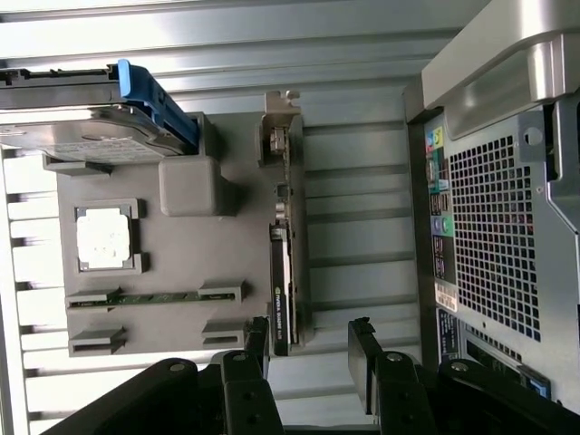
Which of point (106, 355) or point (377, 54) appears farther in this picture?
point (377, 54)

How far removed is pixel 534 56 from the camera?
0.538 feet

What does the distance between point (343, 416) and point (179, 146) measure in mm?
274

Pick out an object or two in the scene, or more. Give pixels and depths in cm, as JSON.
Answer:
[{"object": "gpu", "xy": [283, 255], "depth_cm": 24.1}]

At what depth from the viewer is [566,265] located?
0.530ft

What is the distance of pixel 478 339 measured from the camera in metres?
0.280

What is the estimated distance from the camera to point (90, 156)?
25.9 cm

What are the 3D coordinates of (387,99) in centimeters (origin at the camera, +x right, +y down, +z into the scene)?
(8.8, -11.0, 31.9)

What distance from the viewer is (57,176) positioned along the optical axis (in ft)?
1.026

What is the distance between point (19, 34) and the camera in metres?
0.318

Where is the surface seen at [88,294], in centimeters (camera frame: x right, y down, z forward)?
(-16.6, 6.0, 29.2)

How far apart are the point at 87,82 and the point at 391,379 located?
0.575 feet

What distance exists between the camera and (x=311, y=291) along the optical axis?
1.059ft

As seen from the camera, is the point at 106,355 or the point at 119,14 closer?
the point at 106,355

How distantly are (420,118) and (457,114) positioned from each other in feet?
0.132

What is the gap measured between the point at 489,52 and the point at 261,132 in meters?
0.158

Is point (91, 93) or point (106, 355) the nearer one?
point (91, 93)

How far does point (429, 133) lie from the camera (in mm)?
295
